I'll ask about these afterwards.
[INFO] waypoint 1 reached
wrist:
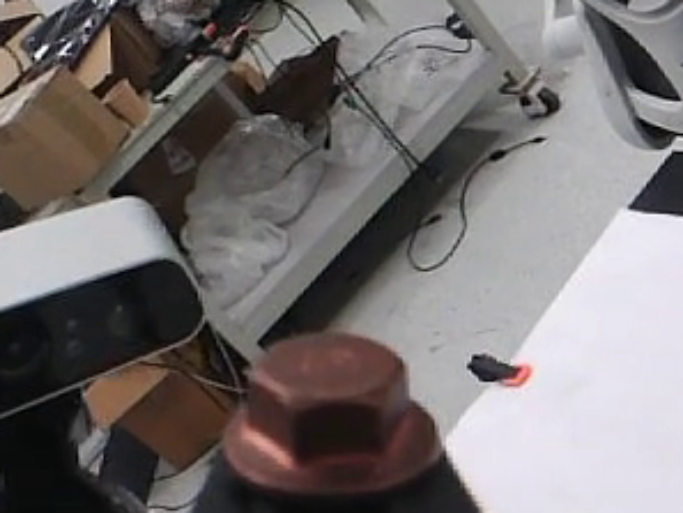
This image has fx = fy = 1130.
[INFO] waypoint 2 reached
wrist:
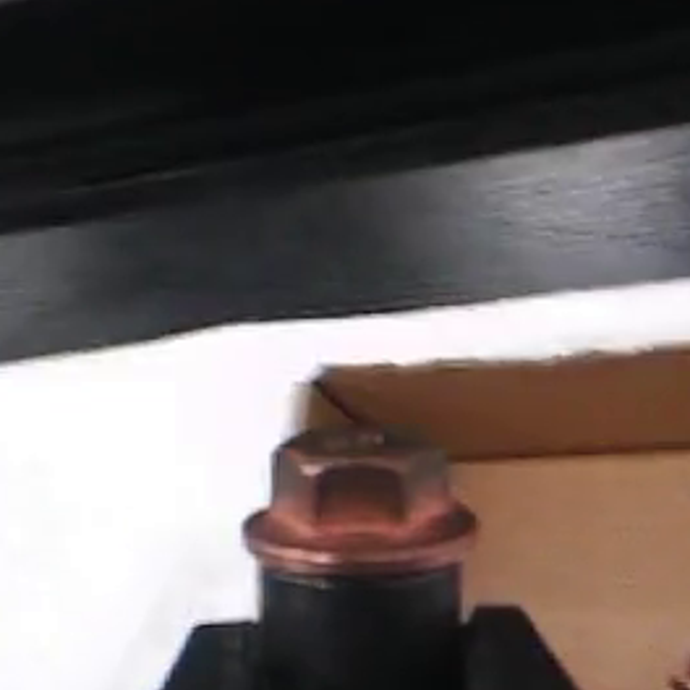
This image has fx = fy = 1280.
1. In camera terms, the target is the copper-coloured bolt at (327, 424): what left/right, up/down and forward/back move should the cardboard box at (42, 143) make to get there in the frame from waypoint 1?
right: 542 mm, down: 97 mm, back: 2119 mm
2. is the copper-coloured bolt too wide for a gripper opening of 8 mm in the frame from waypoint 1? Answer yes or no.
yes
